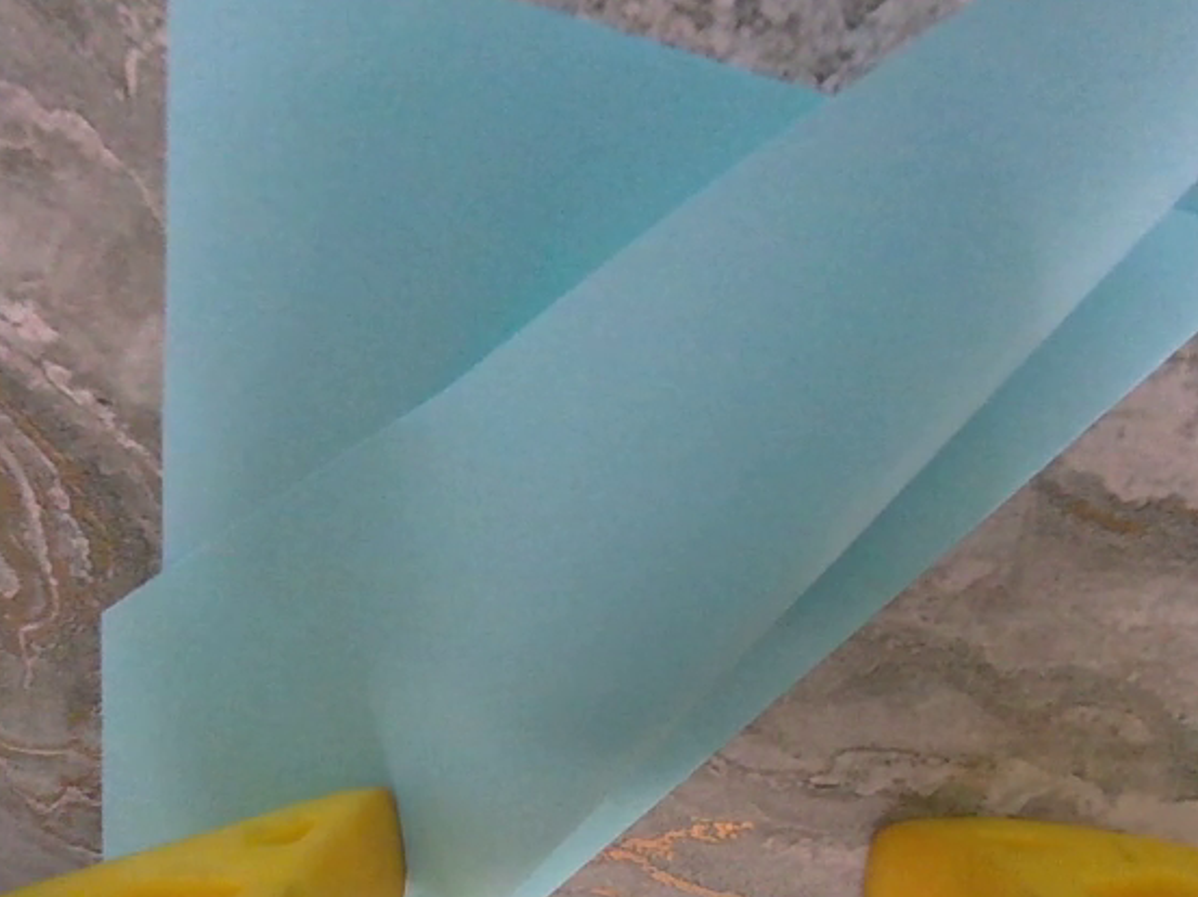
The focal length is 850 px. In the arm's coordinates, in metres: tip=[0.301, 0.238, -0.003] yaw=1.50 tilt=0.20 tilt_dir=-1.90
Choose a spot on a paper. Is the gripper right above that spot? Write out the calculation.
Paper: at (620, 471)
Where the gripper would land: (668, 826)
Gap right in the image ≈ -0.003 m
Gap up in the image ≈ 0.043 m
Image right, in the arm's axes = (cos(yaw), sin(yaw)) = (cos(1.50), sin(1.50)) = (0.071, 0.997)
Image up, in the arm's axes = (-sin(yaw), cos(yaw)) = (-0.997, 0.071)
Move = gap right · image right + gap up · image up = -0.003 · (0.071, 0.997) + 0.043 · (-0.997, 0.071) = (-0.043, 0.000) m
New position = tip + move = (0.301, 0.238) + (-0.043, 0.000) = (0.258, 0.238) m
Length of the move = √((-0.043)² + 0.000²) = 0.043 m
Lined up (within 0.02 m)? 0.043 ≥ 0.02, so no
